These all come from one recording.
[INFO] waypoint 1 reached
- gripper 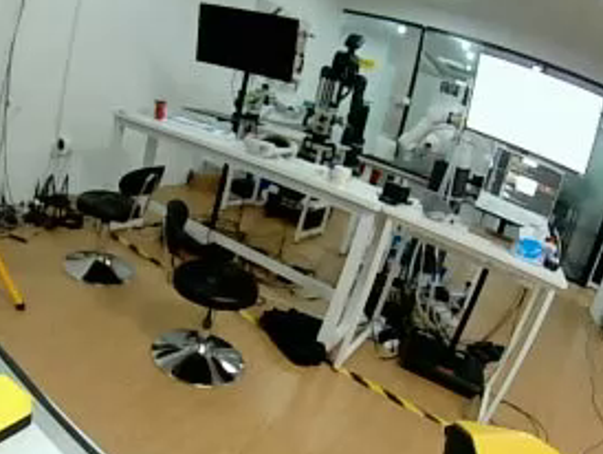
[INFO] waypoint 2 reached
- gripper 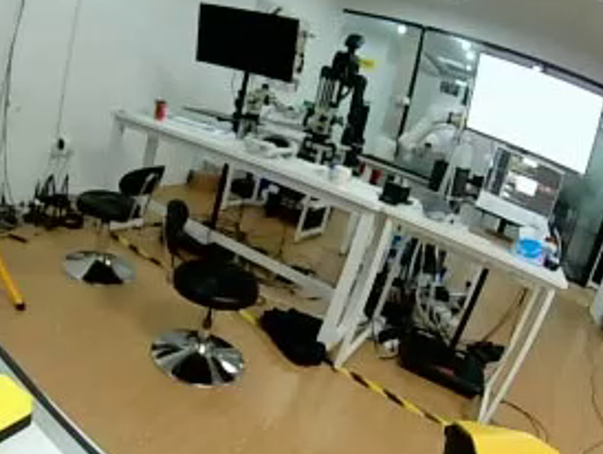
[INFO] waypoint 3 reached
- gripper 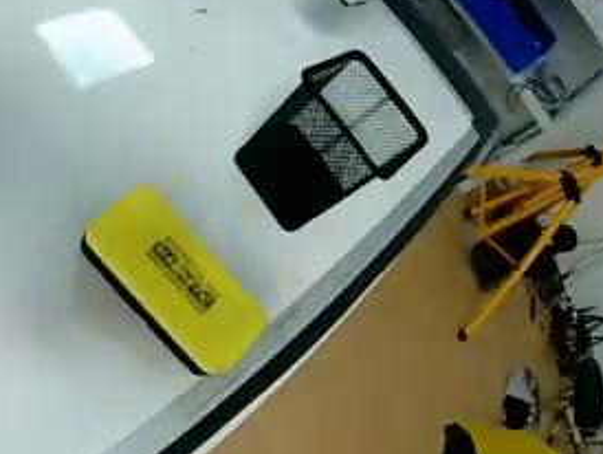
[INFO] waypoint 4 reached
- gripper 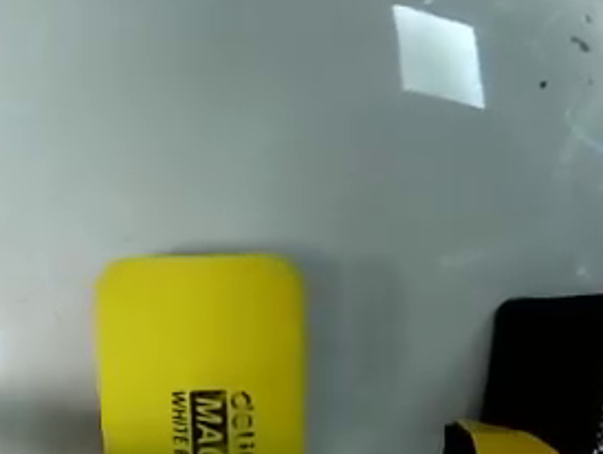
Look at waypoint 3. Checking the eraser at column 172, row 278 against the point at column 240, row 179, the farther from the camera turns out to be the point at column 240, row 179.
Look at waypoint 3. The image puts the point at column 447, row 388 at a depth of 1.55 metres.
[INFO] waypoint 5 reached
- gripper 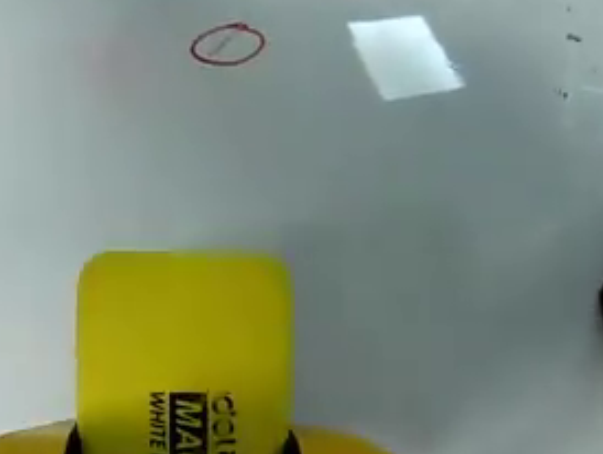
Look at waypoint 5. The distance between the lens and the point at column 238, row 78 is 0.19 metres.
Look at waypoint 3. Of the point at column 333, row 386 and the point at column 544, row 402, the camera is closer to the point at column 333, row 386.
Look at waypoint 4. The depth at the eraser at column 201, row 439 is 0.10 metres.
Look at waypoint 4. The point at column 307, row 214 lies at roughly 0.14 metres from the camera.
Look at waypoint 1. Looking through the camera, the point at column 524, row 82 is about 1.81 metres away.
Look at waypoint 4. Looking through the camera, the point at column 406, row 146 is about 0.16 metres away.
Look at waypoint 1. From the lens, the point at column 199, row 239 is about 2.72 metres away.
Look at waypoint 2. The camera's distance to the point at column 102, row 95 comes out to 2.89 metres.
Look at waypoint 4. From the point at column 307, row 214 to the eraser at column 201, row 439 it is 0.07 metres.
